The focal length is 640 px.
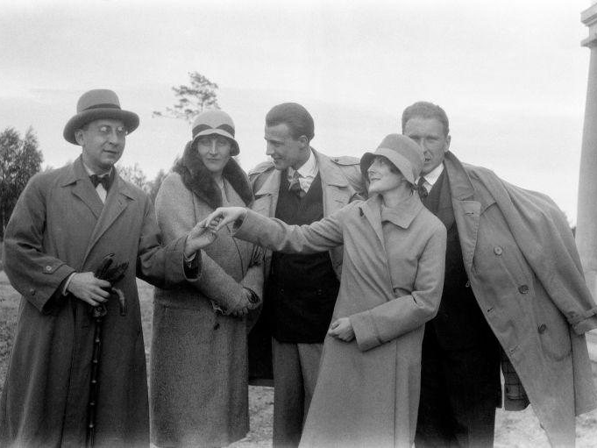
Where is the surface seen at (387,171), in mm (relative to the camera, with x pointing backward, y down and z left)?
(-3075, -252, -425)

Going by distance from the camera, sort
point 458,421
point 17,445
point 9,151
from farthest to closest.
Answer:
point 9,151 > point 458,421 > point 17,445

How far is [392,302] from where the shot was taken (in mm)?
2900

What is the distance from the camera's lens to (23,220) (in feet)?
9.68

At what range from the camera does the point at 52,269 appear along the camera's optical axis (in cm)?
288

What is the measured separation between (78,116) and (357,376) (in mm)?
1814

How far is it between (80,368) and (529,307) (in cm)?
223

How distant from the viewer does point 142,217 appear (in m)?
3.26

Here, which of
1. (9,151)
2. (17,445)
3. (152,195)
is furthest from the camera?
(152,195)

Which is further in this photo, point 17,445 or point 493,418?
point 493,418

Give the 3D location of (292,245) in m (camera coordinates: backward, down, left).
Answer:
(-3.22, 0.11, 0.03)

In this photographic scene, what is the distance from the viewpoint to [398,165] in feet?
9.86

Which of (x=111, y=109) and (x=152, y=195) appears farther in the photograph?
(x=152, y=195)

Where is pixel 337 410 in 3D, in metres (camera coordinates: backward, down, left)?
(-2.95, 0.86, -0.18)

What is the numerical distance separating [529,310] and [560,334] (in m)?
0.25

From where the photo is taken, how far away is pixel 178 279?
314 centimetres

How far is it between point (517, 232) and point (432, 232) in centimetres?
63

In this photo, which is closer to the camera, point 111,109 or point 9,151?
point 111,109

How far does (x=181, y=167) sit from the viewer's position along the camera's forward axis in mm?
3482

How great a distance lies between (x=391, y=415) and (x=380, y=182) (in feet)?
3.54

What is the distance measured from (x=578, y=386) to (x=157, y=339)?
7.43ft

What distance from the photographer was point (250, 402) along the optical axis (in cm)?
577

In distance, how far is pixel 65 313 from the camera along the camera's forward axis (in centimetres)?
296
